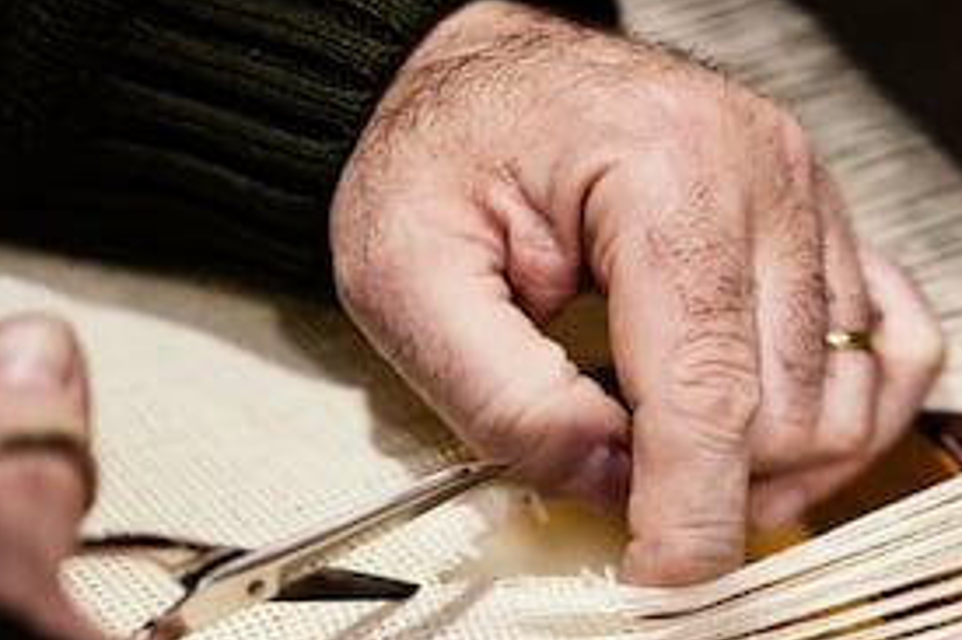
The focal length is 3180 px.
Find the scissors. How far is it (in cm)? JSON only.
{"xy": [278, 561], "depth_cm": 63.2}
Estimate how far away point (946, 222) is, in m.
0.83
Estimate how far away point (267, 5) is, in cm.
76.8
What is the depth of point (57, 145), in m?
0.79
